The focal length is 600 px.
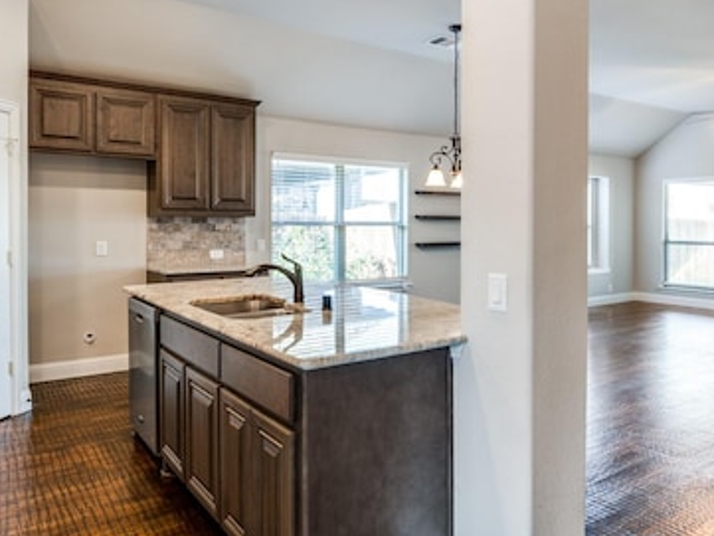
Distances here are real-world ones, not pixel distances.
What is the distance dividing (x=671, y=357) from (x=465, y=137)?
16.1 feet

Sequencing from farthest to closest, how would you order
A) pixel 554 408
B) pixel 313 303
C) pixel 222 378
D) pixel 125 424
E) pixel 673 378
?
pixel 673 378 → pixel 125 424 → pixel 313 303 → pixel 222 378 → pixel 554 408

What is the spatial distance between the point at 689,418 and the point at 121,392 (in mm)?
4166

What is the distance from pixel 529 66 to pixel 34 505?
9.58 ft

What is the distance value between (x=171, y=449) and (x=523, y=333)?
197 cm

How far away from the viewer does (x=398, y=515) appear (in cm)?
209

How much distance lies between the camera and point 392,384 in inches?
80.7

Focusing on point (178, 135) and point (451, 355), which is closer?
point (451, 355)

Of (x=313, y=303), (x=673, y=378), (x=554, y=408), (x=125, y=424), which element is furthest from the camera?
(x=673, y=378)

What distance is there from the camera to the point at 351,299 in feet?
10.8

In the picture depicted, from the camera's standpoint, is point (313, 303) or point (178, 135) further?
point (178, 135)

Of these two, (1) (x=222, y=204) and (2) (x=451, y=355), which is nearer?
(2) (x=451, y=355)

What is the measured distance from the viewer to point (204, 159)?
5389 mm

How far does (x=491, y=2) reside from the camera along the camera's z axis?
200 cm

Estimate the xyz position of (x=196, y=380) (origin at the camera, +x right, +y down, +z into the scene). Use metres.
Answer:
(-0.70, 0.49, 2.68)

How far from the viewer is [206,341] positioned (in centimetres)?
255

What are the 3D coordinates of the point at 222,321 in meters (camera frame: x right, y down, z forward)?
(-0.55, 0.22, 2.50)

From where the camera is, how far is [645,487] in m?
3.03

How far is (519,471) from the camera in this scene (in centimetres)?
198

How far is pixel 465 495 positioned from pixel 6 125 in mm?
3752

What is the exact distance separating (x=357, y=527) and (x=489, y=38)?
1.69 metres

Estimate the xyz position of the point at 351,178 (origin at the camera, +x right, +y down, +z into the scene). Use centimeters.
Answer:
(-6, -106, 706)

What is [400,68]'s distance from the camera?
6114 mm
